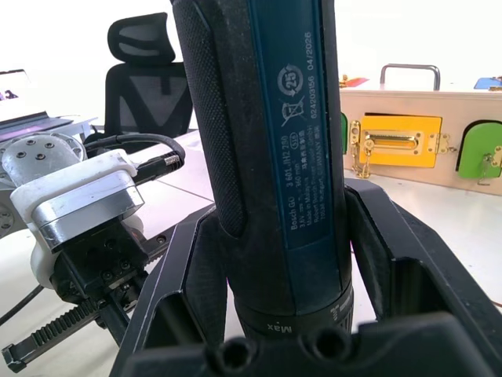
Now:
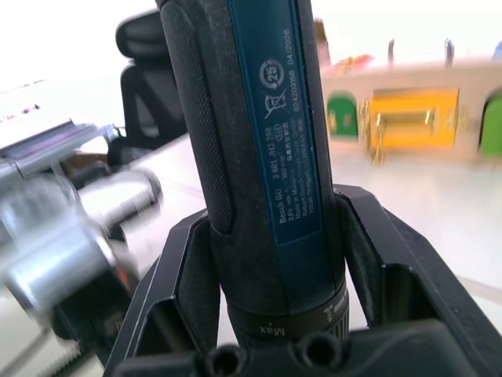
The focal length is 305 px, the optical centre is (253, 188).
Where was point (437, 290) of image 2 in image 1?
on the gripper
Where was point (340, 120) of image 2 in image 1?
hidden
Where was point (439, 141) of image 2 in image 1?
[421, 163]
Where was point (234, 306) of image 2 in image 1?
on the gripper
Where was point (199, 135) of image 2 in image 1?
on the gripper
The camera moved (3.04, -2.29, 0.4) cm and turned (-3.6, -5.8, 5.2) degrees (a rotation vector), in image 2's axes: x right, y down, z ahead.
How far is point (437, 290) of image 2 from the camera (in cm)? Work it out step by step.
Same point in image 1: it moves with the camera, so can't triangulate
Estimated depth ≈ 5.6 cm
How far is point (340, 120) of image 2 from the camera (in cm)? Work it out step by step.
Same point in image 1: hidden, so can't triangulate
Estimated depth ≈ 45.2 cm
